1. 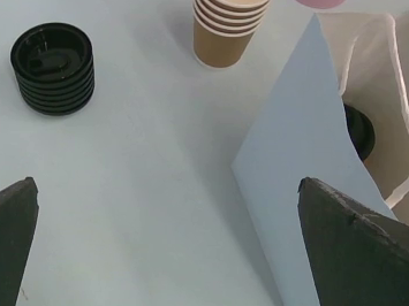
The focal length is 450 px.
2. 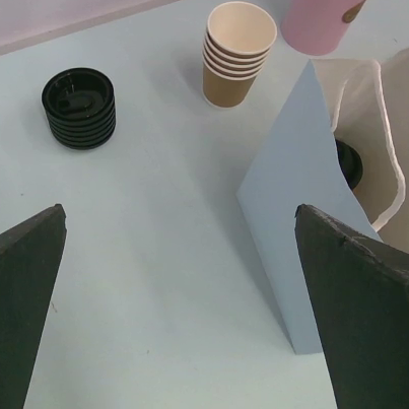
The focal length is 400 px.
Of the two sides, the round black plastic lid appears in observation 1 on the left.
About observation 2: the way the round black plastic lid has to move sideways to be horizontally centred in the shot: right.
